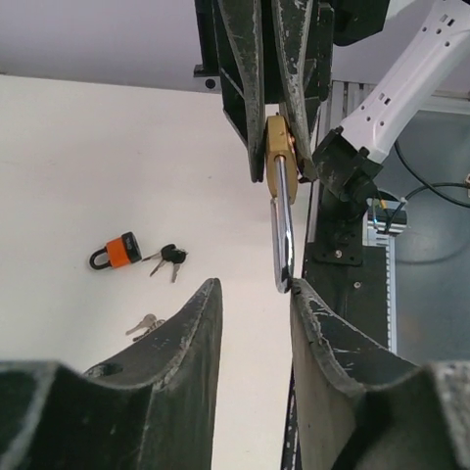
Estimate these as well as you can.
**For the held padlock at pixel [280, 147], what's the left/right correction for the gripper?**
right 1.0 centimeters

**How far away from the viewer does the held padlock at pixel [280, 147] sit?**
~17.1 centimeters

